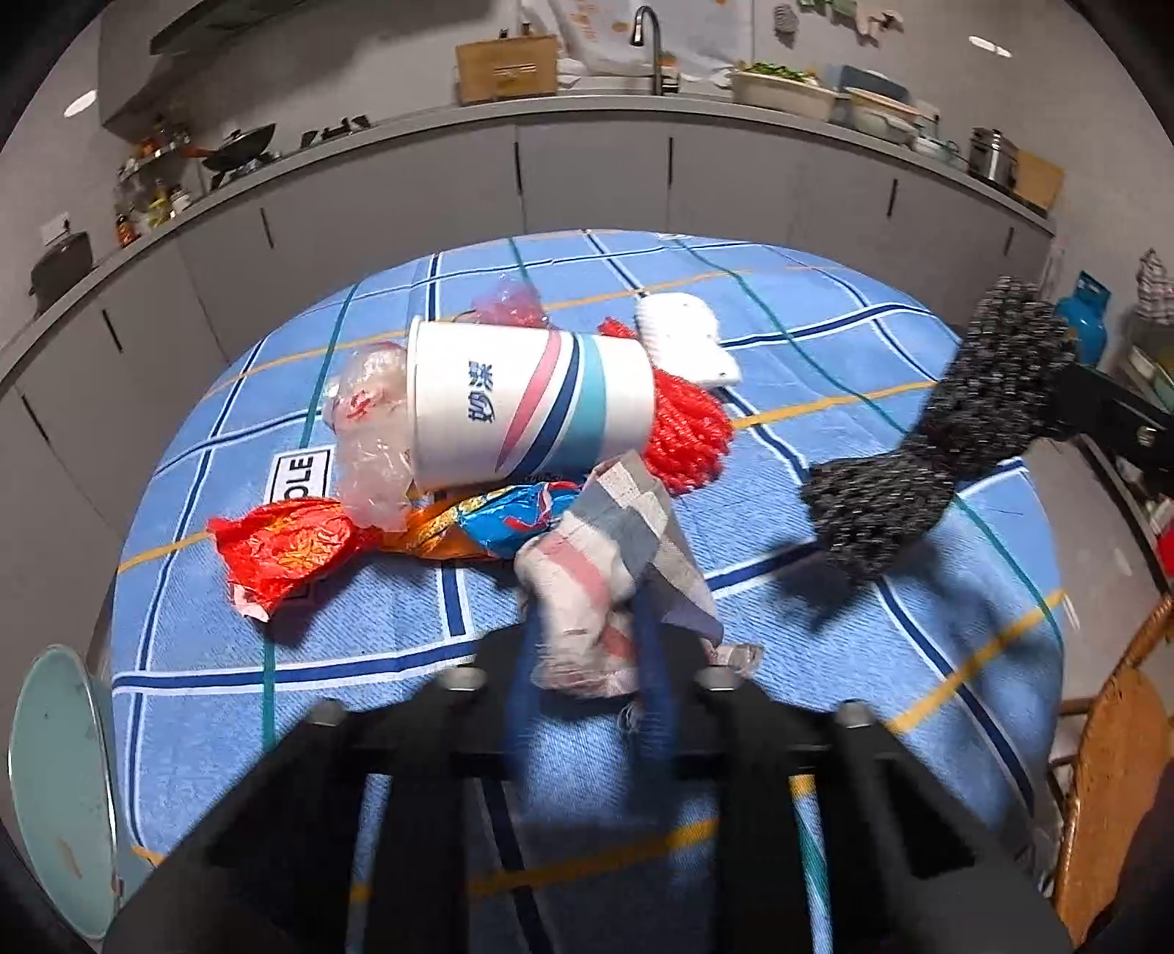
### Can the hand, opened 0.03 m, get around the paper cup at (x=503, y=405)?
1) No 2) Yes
1)

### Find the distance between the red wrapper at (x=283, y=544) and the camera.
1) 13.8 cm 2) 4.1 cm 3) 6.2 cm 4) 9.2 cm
1)

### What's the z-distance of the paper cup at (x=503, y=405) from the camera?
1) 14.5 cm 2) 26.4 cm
1)

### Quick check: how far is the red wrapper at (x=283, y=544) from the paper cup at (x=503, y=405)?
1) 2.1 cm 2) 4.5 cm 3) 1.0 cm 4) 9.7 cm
4)

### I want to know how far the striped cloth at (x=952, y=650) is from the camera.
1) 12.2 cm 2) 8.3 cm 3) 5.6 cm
1)

